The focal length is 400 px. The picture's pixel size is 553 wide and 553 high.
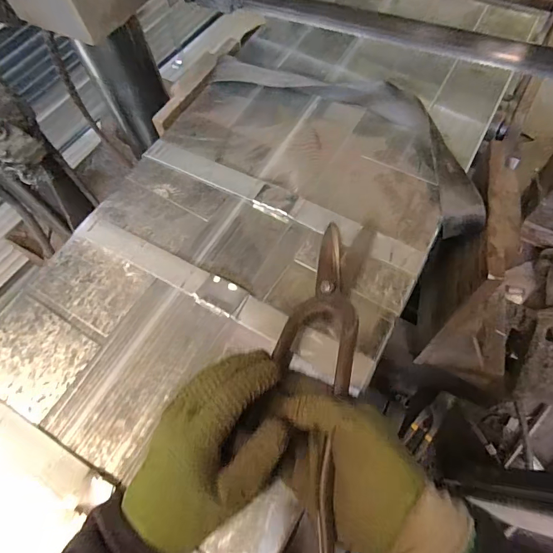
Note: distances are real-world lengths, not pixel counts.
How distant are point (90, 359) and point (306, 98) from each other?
44.5 cm

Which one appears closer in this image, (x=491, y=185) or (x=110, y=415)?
(x=110, y=415)

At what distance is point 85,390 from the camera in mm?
424

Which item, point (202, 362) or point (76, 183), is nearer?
point (202, 362)

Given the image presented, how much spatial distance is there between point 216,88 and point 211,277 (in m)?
0.319

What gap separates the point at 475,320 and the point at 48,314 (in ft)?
1.854

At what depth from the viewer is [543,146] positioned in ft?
5.115

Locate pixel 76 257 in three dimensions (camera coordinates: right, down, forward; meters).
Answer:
(-0.243, -0.024, 0.491)

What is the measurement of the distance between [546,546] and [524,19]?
977 mm

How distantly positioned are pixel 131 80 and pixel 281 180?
420mm

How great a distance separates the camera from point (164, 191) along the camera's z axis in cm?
52.2

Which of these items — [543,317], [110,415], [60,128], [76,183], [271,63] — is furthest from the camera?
[60,128]

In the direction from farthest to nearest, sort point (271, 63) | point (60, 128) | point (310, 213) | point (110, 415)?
point (60, 128), point (271, 63), point (310, 213), point (110, 415)

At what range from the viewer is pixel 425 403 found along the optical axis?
0.876m

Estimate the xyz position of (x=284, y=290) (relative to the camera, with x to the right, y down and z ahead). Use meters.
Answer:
(0.009, 0.014, 0.443)

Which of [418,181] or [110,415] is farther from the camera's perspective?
[418,181]

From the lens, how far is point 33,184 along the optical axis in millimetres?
591

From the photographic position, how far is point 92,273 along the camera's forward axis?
0.481m

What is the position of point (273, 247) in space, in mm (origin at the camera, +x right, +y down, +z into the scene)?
(-3, -36, 473)

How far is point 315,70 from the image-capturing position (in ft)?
1.956

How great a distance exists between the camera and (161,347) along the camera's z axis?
0.434 meters

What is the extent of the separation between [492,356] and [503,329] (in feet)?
0.251

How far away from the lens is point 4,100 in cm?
53.3
